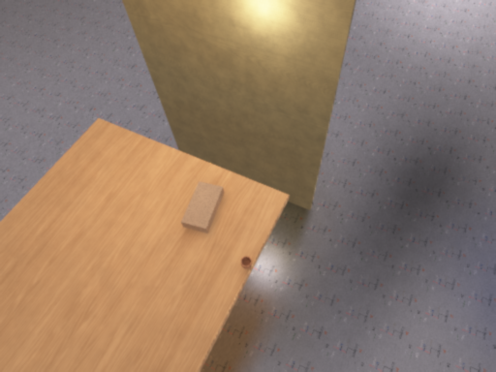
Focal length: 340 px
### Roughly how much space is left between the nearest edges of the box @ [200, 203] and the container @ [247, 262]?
141 mm

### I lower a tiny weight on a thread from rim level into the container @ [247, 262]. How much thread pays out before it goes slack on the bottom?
20 mm

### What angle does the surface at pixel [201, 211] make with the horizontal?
0 deg

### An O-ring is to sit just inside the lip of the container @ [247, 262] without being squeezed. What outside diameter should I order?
27 mm

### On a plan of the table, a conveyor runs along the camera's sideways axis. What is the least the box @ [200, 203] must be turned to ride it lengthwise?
73 deg

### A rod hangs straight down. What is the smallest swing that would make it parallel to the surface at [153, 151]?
90 deg

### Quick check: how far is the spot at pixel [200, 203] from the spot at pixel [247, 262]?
238 mm

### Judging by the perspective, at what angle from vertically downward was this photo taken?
31 deg

